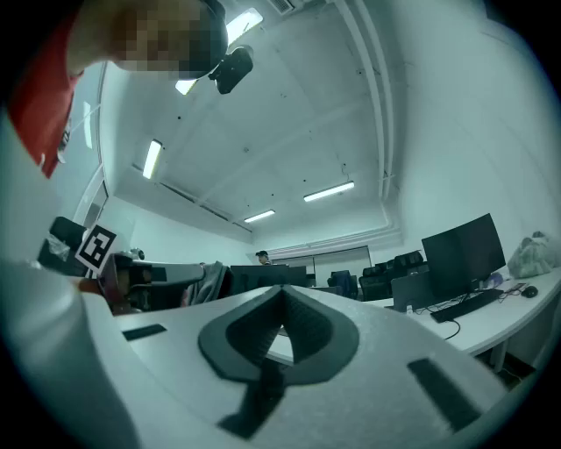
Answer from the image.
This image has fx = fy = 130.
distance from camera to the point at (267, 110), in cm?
Roughly 175.6 cm
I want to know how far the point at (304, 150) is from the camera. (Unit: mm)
Roughly 2459 mm
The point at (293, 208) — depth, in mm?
Roughly 4318 mm
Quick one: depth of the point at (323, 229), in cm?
Roughly 396.1 cm
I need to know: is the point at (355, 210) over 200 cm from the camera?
Yes
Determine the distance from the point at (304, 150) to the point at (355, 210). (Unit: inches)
Roughly 90.3 in
